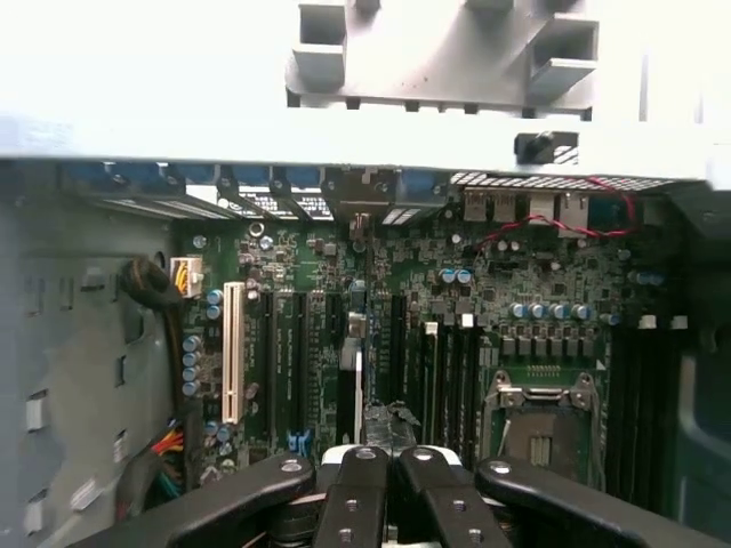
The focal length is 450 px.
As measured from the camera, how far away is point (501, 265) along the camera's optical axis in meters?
0.279

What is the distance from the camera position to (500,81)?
299mm

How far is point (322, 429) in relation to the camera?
0.288m

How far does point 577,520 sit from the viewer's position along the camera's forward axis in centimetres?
8.5

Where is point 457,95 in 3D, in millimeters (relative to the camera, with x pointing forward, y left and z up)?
(299, -62, 123)

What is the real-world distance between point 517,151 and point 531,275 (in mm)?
168

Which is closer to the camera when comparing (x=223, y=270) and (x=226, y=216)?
(x=226, y=216)

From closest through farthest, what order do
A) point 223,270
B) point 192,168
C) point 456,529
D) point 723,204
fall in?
point 456,529 < point 192,168 < point 723,204 < point 223,270

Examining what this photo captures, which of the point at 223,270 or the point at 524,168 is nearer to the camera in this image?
the point at 524,168

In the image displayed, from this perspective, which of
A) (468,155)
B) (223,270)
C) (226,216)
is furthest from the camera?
(223,270)

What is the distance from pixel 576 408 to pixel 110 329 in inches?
10.91

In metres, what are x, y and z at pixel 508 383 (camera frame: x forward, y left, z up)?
(0.289, -0.093, -0.067)

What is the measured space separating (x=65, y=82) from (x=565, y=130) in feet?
1.010

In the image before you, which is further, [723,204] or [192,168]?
[723,204]

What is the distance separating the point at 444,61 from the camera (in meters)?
0.297

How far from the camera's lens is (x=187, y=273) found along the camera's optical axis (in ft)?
0.855

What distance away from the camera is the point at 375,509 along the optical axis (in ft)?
0.273

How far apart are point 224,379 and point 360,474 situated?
0.193 m

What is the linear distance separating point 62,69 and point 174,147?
0.231 metres

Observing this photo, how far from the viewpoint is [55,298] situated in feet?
0.570

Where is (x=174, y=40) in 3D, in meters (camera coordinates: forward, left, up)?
(0.292, 0.125, 0.157)

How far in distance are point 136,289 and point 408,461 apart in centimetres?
17.0

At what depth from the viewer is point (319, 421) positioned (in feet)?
0.943
